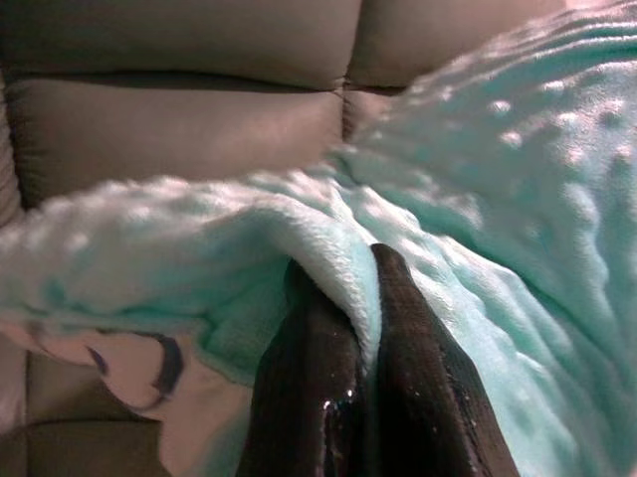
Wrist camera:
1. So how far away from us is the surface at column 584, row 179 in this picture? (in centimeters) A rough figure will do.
The depth is 13 cm.
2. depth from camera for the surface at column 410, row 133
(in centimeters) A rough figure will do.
It's about 18 cm away.
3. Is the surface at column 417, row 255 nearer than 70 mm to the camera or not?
no
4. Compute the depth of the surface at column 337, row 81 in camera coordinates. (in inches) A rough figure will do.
Approximately 33 in.
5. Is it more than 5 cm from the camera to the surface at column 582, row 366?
yes
